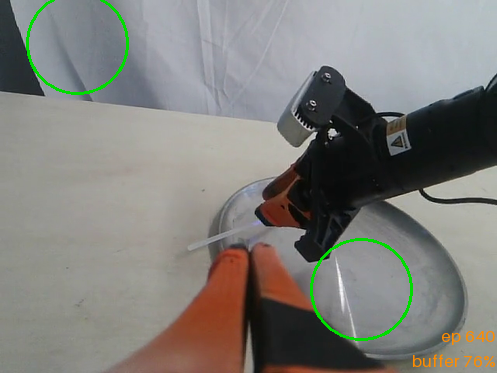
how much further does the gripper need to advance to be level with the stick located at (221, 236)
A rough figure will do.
approx. 240mm
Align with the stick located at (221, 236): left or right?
left
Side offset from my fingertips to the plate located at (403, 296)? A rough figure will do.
right: 153mm
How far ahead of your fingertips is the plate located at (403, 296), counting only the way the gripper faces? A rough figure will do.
approx. 212mm
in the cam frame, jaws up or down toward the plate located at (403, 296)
down
